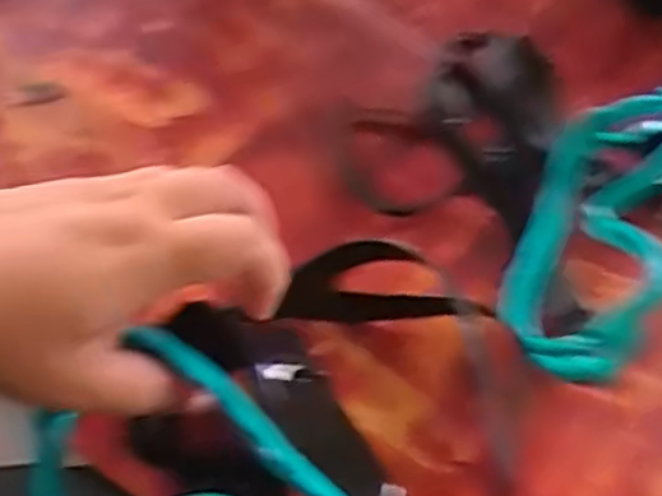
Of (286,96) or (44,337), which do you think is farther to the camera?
(286,96)

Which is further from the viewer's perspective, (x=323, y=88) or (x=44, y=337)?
(x=323, y=88)

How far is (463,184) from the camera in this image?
48.2 cm

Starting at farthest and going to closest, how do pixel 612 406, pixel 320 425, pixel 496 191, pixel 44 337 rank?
pixel 496 191, pixel 612 406, pixel 320 425, pixel 44 337

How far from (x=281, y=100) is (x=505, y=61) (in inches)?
5.26

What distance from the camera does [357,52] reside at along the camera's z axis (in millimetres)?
518

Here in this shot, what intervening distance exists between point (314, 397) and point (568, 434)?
0.13 meters

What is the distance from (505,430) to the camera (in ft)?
1.35

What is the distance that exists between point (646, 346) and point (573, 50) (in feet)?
0.72

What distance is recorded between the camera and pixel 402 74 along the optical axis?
19.98 inches

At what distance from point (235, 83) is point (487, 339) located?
21.1 centimetres

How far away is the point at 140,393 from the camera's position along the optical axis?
308mm

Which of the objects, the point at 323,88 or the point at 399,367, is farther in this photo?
the point at 323,88

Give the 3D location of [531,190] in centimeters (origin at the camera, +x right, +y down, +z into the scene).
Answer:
(11.2, -3.1, 47.7)

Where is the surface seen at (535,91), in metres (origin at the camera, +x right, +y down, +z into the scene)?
(0.122, -0.092, 0.519)

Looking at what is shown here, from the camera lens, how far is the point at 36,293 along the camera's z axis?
0.923ft

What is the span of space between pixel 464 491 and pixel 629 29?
0.33 meters

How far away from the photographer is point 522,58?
1.679 feet

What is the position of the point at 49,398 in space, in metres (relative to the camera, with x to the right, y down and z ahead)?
(-0.096, 0.052, 0.293)

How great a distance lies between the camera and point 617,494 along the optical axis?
404 mm

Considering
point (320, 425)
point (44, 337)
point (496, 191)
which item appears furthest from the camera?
point (496, 191)

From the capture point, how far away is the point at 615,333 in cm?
39.1

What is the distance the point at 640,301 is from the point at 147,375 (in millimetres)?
221
